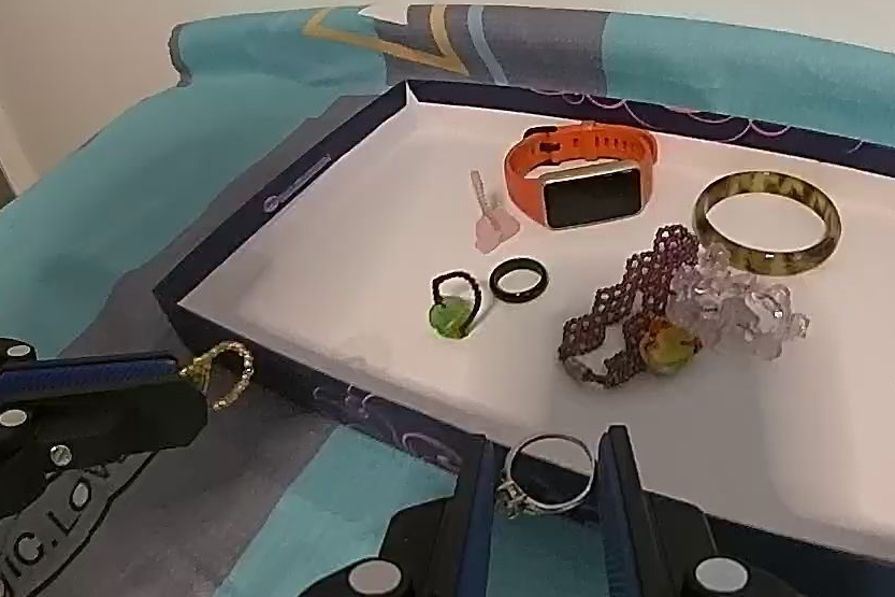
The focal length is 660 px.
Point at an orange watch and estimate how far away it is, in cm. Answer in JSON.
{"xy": [600, 190], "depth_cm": 26.6}
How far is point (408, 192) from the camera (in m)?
0.313
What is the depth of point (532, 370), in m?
0.222
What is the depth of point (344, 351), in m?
0.240
